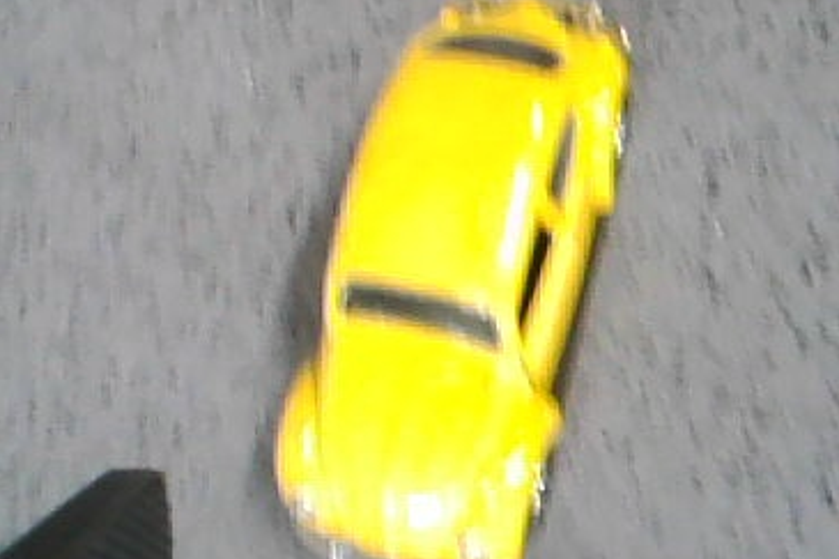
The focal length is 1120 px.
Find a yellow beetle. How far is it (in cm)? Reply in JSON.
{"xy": [421, 419], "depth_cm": 18.8}
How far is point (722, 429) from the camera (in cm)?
21.4
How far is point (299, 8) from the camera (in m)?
0.265
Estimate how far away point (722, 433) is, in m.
0.214
